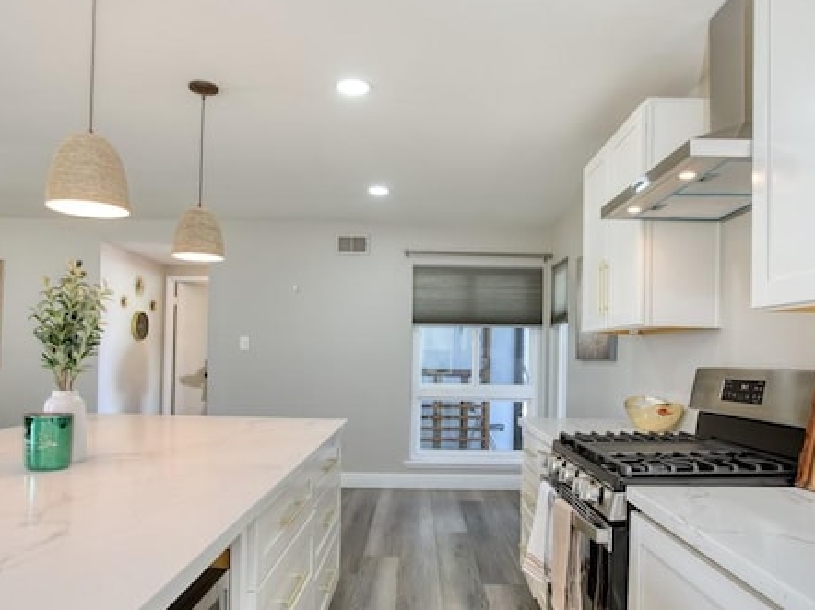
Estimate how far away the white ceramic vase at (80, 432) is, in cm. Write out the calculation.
Opposite edges: (51, 391), (87, 452)
Real size ≈ 20.9 cm
Size in pixels = √((87 - 51)² + (452 - 391)²) = 71 px
Focal length ≈ 530 px
Depth = focal length × real size / size in pixels = 530 × 20.9 / 71 = 156.0 cm
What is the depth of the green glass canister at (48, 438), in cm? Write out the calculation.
Opposite edges: (47, 412), (47, 471)
Real size ≈ 15.9 cm
Size in pixels = 471 - 412 = 59 px
Depth = focal length × real size / size in pixels = 530 × 15.9 / 59 = 142.8 cm
